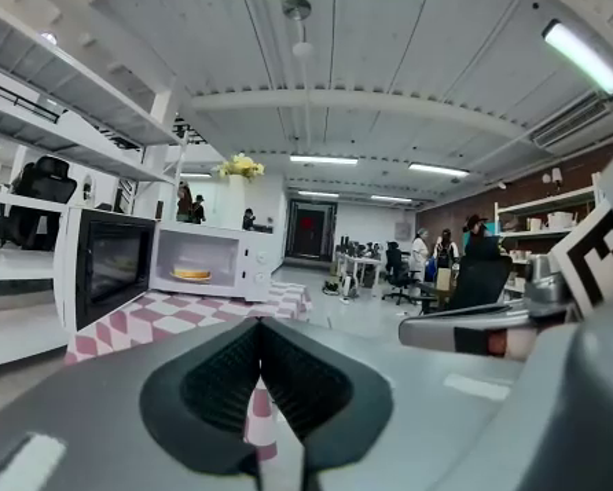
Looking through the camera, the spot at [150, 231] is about 52.7 centimeters away.
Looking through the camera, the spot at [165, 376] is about 4.9 centimeters away.
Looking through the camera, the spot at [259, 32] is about 131.4 centimeters away.
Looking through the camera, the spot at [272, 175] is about 446.2 centimeters away.
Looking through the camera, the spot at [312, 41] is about 145.7 centimeters away.
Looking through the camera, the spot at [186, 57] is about 148.0 centimeters away.
